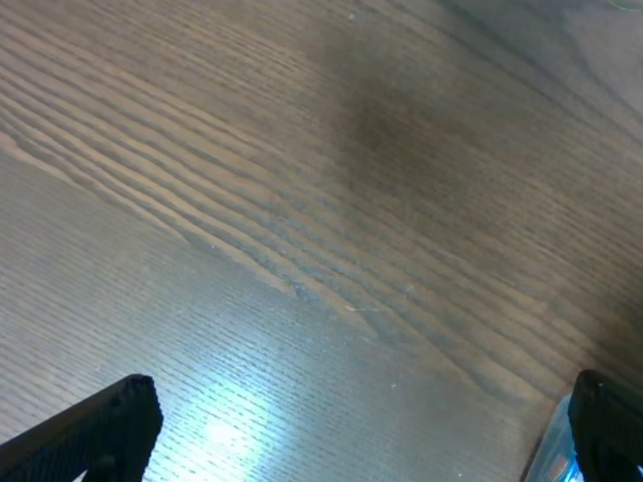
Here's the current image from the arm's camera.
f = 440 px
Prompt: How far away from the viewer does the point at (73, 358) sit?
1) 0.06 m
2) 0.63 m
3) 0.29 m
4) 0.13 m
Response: 3

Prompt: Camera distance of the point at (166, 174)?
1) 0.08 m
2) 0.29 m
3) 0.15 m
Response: 2

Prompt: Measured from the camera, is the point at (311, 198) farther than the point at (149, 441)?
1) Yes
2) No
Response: 1

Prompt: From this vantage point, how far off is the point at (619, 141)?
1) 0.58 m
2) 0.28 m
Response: 2

